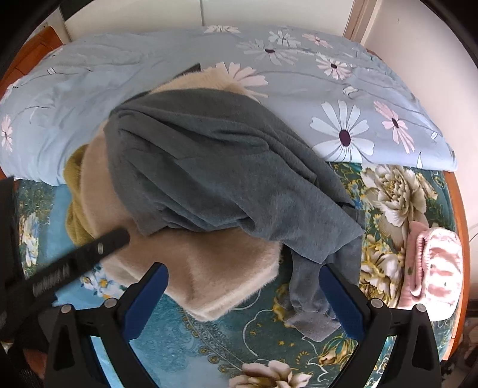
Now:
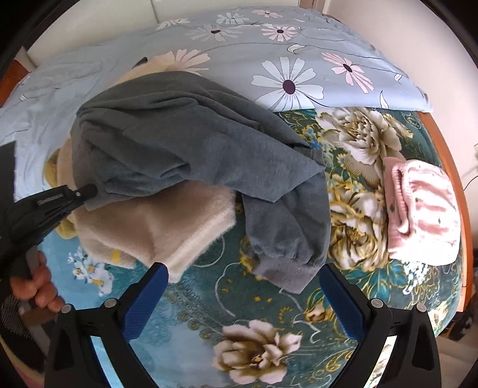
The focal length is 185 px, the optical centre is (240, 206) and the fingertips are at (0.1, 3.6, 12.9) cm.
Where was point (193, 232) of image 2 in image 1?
[240, 284]
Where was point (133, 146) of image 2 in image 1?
[190, 183]
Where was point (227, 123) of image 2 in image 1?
[296, 179]
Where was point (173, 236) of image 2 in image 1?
[220, 286]
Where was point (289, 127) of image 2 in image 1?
[340, 183]
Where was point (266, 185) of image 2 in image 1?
[319, 248]
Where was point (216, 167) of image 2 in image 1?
[277, 224]
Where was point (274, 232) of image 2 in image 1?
[315, 290]
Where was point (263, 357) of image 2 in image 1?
out of view
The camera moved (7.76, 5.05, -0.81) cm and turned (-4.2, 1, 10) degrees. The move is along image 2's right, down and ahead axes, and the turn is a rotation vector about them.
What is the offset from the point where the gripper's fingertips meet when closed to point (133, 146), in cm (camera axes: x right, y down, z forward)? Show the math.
Same point in image 1: (190, 183)
Lens distortion: too large to triangulate
Depth by eye: about 20.6 cm
Right of the camera: about -14.3 cm
Down from the camera: about -8.1 cm
Offset = (right, down, depth) - fingertips = (-14.3, -8.1, 20.6) - (0.1, 3.6, 12.9) = (-14.4, -11.7, 7.7) cm
Between the fingers? no
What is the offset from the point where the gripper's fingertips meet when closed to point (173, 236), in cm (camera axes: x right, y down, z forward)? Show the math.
Same point in image 1: (220, 286)
Lens distortion: small
Without the rotation = (220, 286) rotated by (4.2, -1, -10) degrees = (230, 273)
Parallax in x = 230 - 173 = 57 px
Pixels from centre = 230 - 240 = -10 px
Depth = (focal length * move right - pixels from centre * move ahead) / parallax = (185 * 7.76 - (-10) * (-0.81)) / 57 = (1435.6 - 8.1) / 57 = 1427.5 / 57 = 25.0 cm
Right of the camera: about -9.7 cm
Down from the camera: about 4.3 cm
Offset = (right, down, depth) - fingertips = (-9.7, 4.3, 25.0) - (0.1, 3.6, 12.9) = (-9.8, 0.7, 12.1) cm
Between the fingers? no
